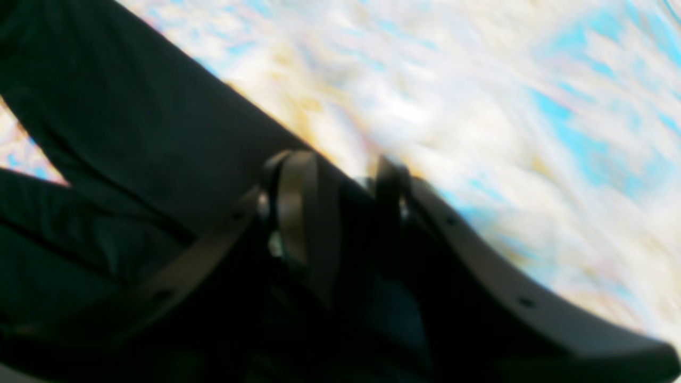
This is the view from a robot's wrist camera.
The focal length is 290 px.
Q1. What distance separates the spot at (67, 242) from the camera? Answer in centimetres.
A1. about 17.0 cm

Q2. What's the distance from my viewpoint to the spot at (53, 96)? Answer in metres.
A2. about 0.193 m

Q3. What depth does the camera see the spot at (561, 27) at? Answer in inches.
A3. about 5.4 in

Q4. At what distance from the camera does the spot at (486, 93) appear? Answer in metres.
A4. about 0.142 m

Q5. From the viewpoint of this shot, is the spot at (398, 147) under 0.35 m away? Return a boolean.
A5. true

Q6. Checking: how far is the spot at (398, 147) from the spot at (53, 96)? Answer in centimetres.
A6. about 23.0 cm

